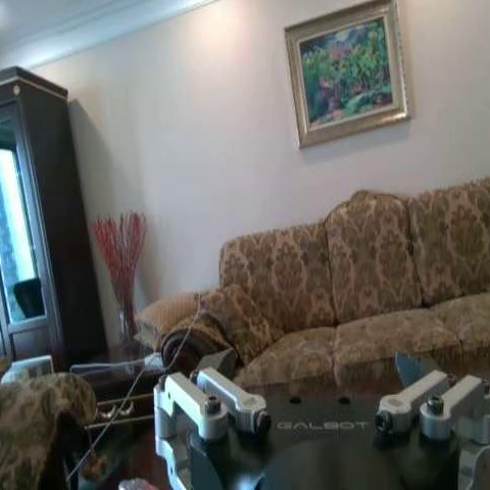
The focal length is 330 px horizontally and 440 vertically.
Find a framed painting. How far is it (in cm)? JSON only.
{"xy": [345, 55], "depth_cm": 235.8}
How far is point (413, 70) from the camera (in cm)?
230.7
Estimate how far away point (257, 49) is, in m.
2.46
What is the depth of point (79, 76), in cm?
269.6
